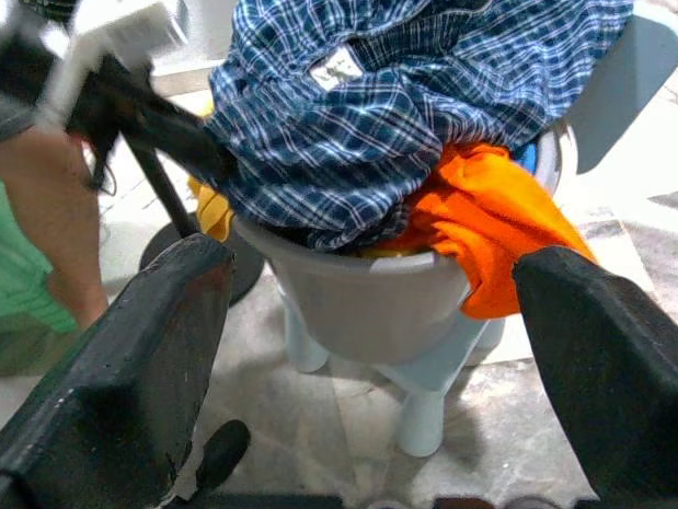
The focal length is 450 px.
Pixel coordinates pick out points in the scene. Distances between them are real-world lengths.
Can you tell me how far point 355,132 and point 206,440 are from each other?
0.71 meters

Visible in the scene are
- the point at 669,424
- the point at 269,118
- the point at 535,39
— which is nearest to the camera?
the point at 669,424

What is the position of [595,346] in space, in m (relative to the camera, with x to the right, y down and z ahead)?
(0.042, 0.015, 0.072)

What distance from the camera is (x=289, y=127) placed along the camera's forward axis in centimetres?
33.3

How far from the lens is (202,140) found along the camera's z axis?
32.8cm

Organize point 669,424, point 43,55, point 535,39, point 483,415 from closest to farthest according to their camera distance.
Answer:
1. point 669,424
2. point 43,55
3. point 535,39
4. point 483,415

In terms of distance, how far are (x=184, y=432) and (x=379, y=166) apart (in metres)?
0.26

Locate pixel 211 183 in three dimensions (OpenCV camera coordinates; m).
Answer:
(-0.099, -0.056, 0.350)

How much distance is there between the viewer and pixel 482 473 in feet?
2.47

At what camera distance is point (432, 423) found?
693 millimetres

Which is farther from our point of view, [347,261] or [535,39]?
[535,39]

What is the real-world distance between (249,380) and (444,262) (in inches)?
25.62

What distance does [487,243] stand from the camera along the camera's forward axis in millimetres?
316

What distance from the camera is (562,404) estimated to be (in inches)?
3.38

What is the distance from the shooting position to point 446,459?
77.0 centimetres

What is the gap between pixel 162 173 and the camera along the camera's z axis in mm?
836

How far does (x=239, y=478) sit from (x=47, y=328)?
555 millimetres

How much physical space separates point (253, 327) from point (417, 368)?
0.45 m

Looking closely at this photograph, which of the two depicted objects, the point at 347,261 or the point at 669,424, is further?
the point at 347,261

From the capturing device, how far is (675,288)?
3.103ft

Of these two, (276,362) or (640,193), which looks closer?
(276,362)

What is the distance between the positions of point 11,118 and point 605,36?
2.154 feet

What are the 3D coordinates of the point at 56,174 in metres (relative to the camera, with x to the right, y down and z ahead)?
(-0.394, -0.112, 0.627)
